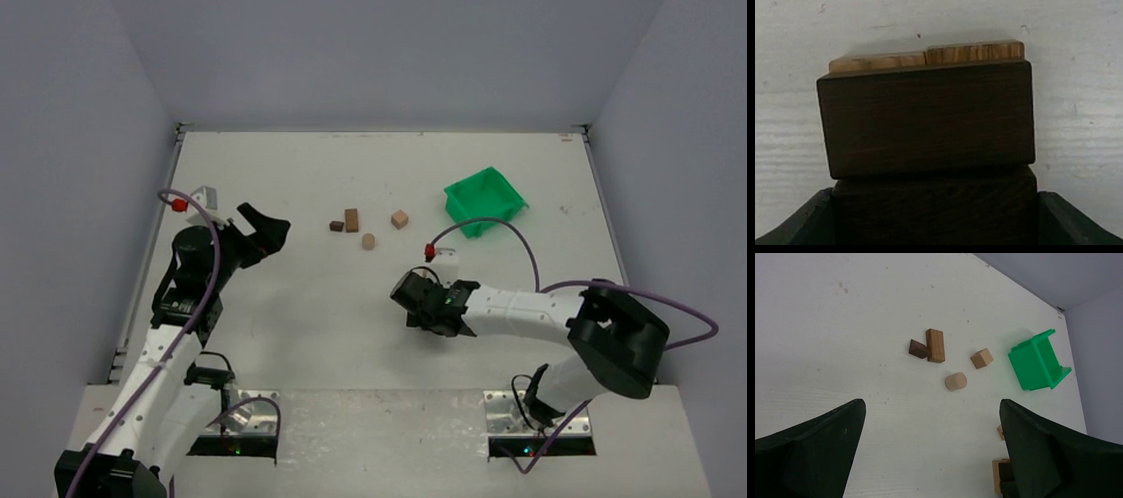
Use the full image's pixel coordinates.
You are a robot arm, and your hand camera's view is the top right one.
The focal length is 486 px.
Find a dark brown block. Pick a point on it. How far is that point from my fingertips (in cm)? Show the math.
Where the fingertips would meet: at (942, 195), depth ~ 14.9 cm
Dark brown block: at (934, 226), depth ~ 13.9 cm
Forward = object depth - fingertip depth = 13.9 - 14.9 = -1.0 cm
Right of the fingertips ~ -0.2 cm
Down from the fingertips ~ 0.8 cm
Distance = sqrt(forward**2 + right**2 + down**2) = sqrt((-1.0)**2 + (-0.2)**2 + 0.8**2) = 1.3 cm
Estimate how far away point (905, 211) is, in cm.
13.8
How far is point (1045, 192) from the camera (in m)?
0.15
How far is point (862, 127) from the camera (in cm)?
13.4
